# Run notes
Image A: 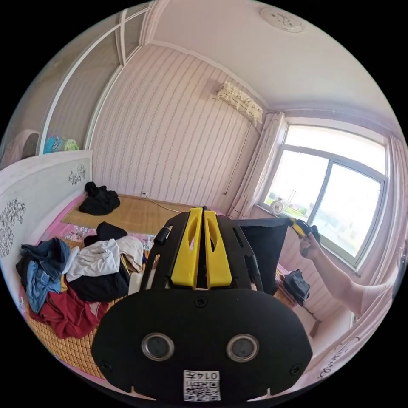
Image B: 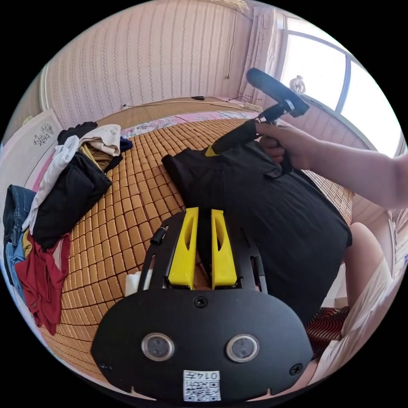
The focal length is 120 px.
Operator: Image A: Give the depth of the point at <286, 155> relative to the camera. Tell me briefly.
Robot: 2.06 meters from the camera.
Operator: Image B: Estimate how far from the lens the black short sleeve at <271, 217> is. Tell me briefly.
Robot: Somewhere near 0.28 meters.
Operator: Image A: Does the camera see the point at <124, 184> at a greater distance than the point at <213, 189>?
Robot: No
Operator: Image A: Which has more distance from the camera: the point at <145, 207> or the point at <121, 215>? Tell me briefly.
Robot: The point at <145, 207> is further away.
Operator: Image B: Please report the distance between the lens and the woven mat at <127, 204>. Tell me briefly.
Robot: Maybe 0.28 meters.
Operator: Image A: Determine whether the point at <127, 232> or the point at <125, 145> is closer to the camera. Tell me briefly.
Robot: The point at <127, 232> is closer.
